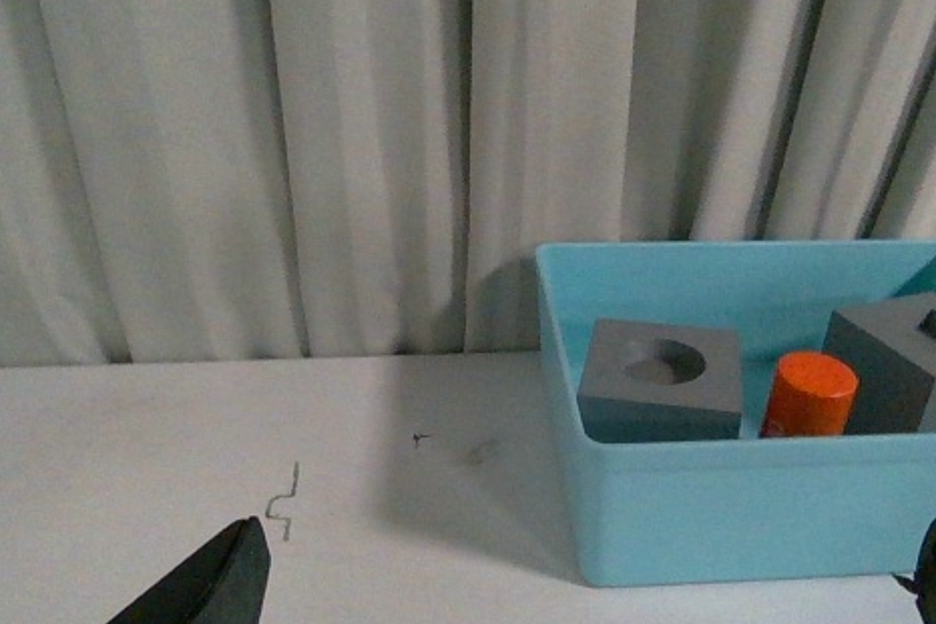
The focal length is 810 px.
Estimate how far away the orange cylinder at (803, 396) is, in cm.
44.4
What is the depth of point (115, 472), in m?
0.52
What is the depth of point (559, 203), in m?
0.57
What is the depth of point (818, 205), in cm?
59.1
